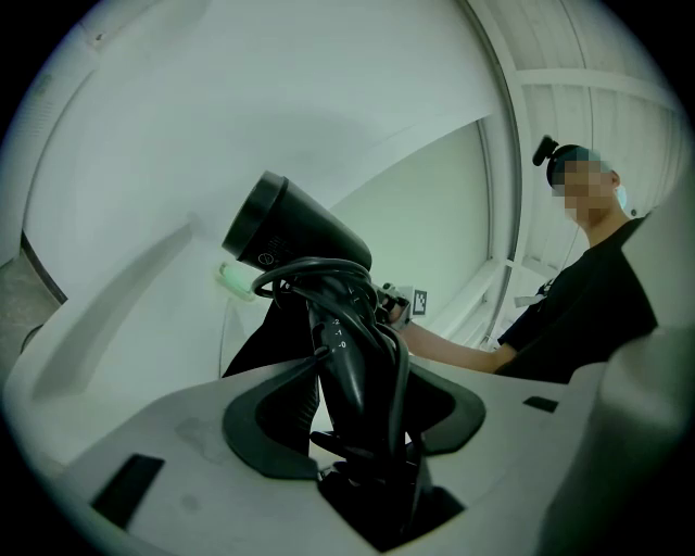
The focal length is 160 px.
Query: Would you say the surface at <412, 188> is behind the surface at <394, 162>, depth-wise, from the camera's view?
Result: yes
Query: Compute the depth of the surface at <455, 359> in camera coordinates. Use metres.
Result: approximately 0.332 metres
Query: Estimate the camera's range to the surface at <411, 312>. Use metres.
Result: approximately 0.306 metres
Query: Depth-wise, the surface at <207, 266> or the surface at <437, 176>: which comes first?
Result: the surface at <207, 266>
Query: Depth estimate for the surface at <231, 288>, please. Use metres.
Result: approximately 0.365 metres
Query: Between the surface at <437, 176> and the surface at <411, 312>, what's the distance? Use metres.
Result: approximately 0.929 metres
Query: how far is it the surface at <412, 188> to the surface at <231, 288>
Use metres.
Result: approximately 0.904 metres
